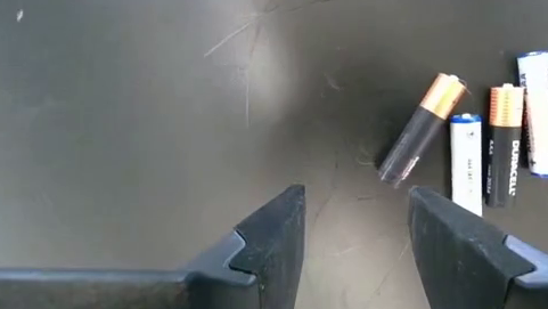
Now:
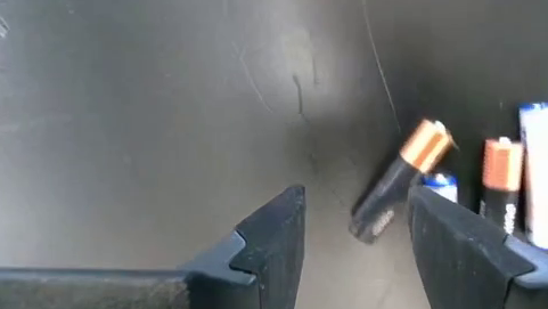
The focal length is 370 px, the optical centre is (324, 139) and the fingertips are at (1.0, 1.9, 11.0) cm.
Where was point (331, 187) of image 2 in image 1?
[352, 144]
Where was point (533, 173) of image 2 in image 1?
[533, 111]
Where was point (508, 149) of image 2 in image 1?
[511, 93]
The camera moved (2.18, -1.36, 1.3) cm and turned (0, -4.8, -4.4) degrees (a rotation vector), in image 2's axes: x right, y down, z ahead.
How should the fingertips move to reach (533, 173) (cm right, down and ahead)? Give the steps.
Same point in image 1: (533, 111)
Lens distortion: small
With the camera's turn undone = (533, 111) rotated by (0, 4.8, 4.4) degrees = (578, 128)
Parallax in x = 578 - 533 = 45 px
Pixels from centre = 578 - 324 = 254 px
Depth = (focal length * move right - pixels from centre * move ahead) / parallax = (370 * 2.18 - 254 * 1.3) / 45 = (806.6 - 330.2) / 45 = 476.4 / 45 = 10.6 cm
Right of the camera = (x - centre x) * depth / focal length = (533 - 324) * 10.6 / 370 = 6.0 cm
Down from the camera = (y - centre y) * depth / focal length = (173 - 139) * 10.6 / 370 = 1.0 cm
Offset = (right, down, depth) - fingertips = (6.0, 1.0, 10.6) - (1.0, 1.9, 11.0) = (5.0, -0.9, -0.4) cm
Between the fingers? no
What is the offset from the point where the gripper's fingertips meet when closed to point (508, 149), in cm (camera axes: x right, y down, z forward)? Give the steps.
Same point in image 1: (511, 93)
Lens distortion: small
With the camera's turn undone = (511, 93) rotated by (0, 4.8, 4.4) degrees = (555, 107)
Parallax in x = 555 - 508 = 47 px
Pixels from centre = 555 - 324 = 231 px
Depth = (focal length * move right - pixels from centre * move ahead) / parallax = (370 * 2.18 - 231 * 1.3) / 47 = (806.6 - 300.3) / 47 = 506.3 / 47 = 10.8 cm
Right of the camera = (x - centre x) * depth / focal length = (508 - 324) * 10.8 / 370 = 5.4 cm
Down from the camera = (y - centre y) * depth / focal length = (149 - 139) * 10.8 / 370 = 0.3 cm
Offset = (right, down, depth) - fingertips = (5.4, 0.3, 10.8) - (1.0, 1.9, 11.0) = (4.4, -1.6, -0.2) cm
Between the fingers? maybe
